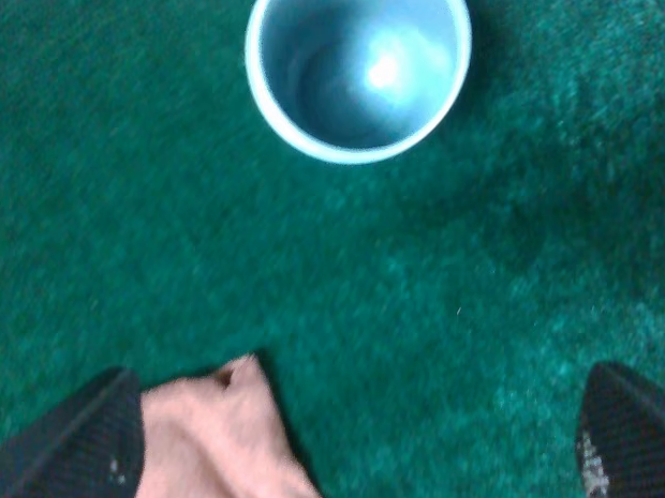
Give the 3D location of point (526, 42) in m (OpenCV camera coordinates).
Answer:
(0.097, -0.103, 0.327)

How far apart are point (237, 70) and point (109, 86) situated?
65 mm

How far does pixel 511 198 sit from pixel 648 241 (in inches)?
2.82

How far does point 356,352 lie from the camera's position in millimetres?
330

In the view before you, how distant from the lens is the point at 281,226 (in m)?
0.331

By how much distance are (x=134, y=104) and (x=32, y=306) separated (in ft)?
0.378

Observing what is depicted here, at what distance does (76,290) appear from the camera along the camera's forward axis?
334mm

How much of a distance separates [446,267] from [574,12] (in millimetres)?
142

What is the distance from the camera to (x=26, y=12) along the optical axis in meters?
0.333

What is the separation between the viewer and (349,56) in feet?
1.069

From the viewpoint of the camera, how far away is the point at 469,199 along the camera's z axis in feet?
1.078

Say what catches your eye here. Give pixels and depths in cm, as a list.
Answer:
- cup (356, 71): 32.7 cm

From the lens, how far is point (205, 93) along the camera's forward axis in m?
0.331

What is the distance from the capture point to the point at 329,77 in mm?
327

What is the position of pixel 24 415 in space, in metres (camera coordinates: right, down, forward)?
(-0.157, 0.085, 0.336)
